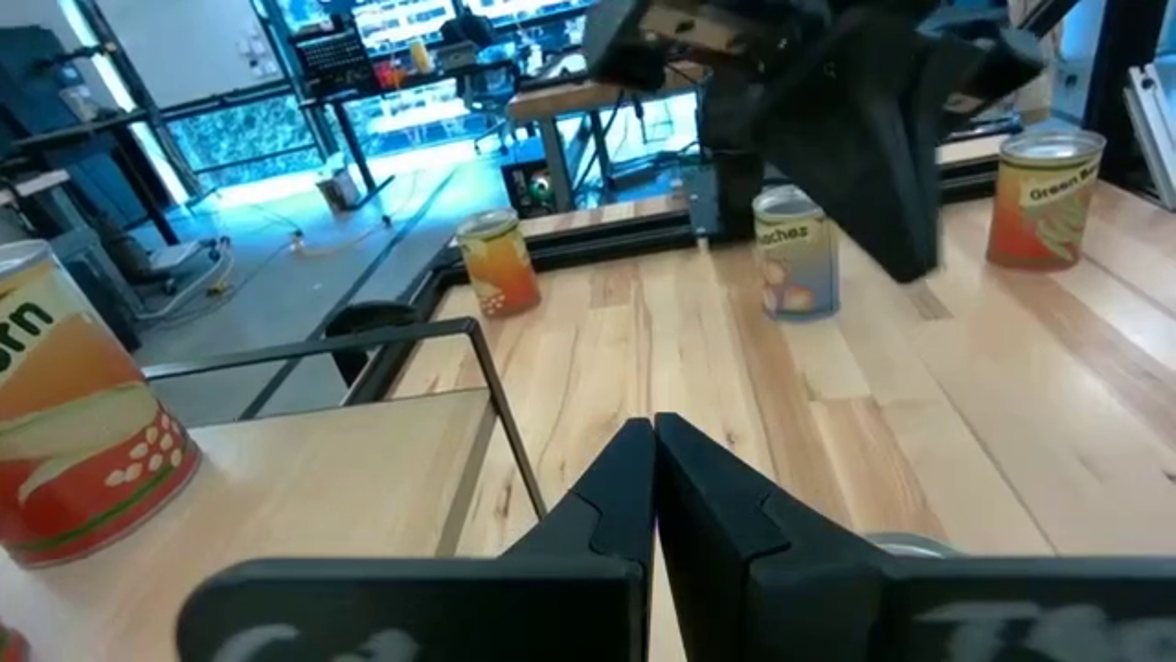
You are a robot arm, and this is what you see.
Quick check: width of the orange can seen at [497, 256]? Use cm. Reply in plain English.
To grasp the orange can seen at [497, 256], the gripper must open about 6.3cm.
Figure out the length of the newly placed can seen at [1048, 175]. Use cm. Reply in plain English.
At its longest, the newly placed can seen at [1048, 175] measures roughly 10.8cm.
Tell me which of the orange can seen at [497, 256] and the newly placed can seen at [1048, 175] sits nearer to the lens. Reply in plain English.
Out of the orange can seen at [497, 256] and the newly placed can seen at [1048, 175], closest to the camera is the newly placed can.
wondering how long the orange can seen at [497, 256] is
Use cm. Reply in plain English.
At its longest, the orange can seen at [497, 256] measures roughly 10.5cm.
